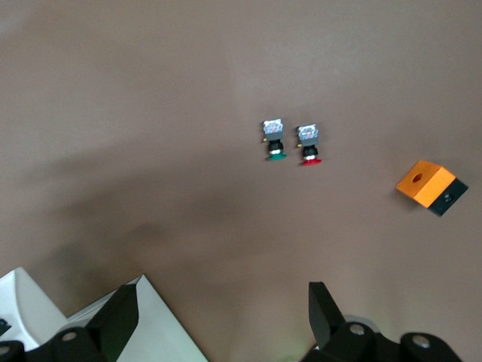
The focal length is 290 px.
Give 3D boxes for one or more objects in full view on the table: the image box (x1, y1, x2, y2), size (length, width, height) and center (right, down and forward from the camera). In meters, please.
- orange and black block: [396, 160, 468, 216], [0.073, 0.072, 0.078], [0.355, 0.008, 0.549] m

